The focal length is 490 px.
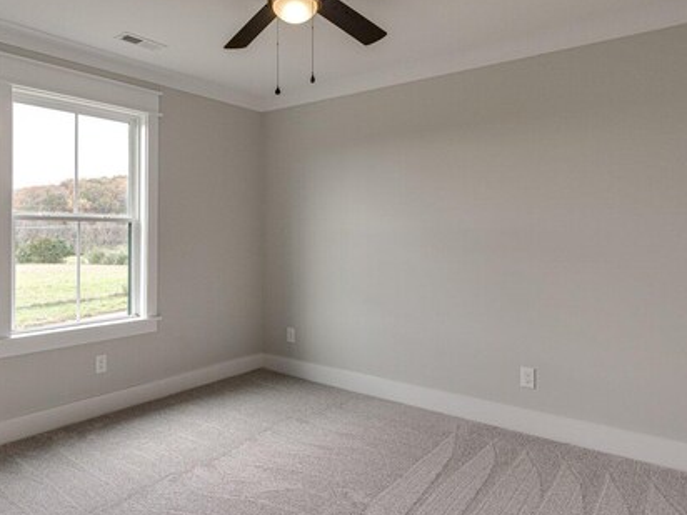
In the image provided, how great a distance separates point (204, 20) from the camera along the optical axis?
2.73 metres

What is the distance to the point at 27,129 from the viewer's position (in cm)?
295

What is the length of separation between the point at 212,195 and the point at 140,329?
124 cm

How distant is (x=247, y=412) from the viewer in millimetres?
3500

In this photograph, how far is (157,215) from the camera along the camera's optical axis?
12.0 feet

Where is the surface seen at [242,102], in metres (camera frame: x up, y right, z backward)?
(1.41, -0.92, -4.28)

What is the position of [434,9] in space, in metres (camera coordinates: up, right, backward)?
(1.40, 0.50, -2.68)

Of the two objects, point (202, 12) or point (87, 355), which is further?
point (87, 355)

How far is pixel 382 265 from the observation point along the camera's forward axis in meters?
3.87

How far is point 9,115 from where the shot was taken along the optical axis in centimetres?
279

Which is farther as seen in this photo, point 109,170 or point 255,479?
point 109,170

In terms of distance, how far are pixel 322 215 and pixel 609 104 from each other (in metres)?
2.22

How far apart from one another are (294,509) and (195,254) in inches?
89.0

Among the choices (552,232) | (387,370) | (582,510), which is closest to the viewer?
(582,510)

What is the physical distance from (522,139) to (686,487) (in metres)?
2.09

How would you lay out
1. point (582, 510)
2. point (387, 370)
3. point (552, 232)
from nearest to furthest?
point (582, 510) → point (552, 232) → point (387, 370)

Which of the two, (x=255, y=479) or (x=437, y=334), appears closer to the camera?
(x=255, y=479)

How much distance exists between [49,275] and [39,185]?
1.96 feet

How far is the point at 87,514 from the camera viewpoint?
222 cm

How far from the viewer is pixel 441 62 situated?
3.47m

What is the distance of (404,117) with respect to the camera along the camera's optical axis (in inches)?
145

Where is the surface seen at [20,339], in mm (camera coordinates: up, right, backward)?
(-502, -1999, -2928)

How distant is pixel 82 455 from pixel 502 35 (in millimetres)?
3592
